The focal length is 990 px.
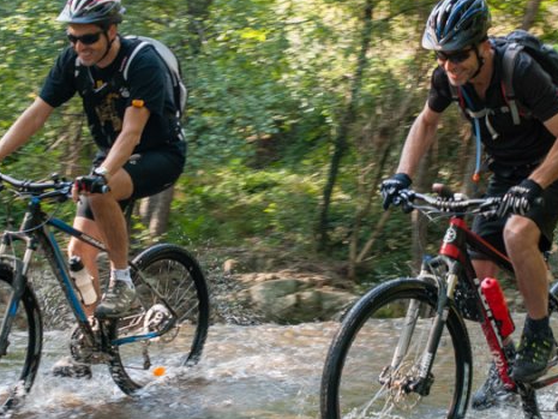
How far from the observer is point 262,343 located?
7.67 metres

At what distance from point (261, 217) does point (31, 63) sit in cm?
318

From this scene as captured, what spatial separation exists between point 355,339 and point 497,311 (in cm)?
88

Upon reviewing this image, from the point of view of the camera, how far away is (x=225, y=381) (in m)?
6.45

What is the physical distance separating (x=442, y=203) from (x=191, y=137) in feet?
19.4

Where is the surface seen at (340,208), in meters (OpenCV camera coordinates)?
(0.71, -0.01, 11.53)

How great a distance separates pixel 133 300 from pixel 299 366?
1473 mm

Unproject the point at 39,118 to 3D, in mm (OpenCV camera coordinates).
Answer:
(-1434, -544, 5995)

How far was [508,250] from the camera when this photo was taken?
15.7 ft

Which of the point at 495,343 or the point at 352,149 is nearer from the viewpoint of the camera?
the point at 495,343

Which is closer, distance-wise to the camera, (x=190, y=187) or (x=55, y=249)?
(x=55, y=249)

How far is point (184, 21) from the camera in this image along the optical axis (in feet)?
33.3

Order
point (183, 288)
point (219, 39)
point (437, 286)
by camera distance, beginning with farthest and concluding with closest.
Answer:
point (219, 39), point (183, 288), point (437, 286)

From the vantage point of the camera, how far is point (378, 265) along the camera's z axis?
36.3 feet

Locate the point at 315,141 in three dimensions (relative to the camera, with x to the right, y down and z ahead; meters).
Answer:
(0.43, -0.81, 11.83)

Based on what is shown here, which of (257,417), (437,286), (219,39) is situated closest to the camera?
(437,286)

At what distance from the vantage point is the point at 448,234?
4742 mm

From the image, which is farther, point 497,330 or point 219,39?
point 219,39

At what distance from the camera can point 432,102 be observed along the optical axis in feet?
16.8

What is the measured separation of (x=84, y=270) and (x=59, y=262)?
0.62 ft

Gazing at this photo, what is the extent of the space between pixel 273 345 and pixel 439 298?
3.16 metres

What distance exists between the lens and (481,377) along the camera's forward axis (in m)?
6.31

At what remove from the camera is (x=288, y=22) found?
35.2ft
